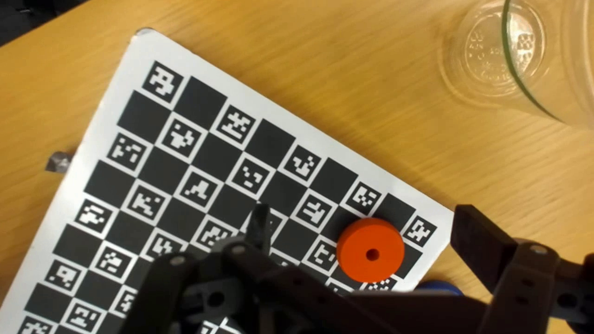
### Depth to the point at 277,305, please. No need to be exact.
9cm, roughly.

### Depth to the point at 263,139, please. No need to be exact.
18cm, roughly.

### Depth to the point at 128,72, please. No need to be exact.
16cm, roughly.

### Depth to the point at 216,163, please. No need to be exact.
18cm, roughly.

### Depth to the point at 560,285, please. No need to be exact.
11cm, roughly.

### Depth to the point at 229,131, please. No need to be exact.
17cm, roughly.

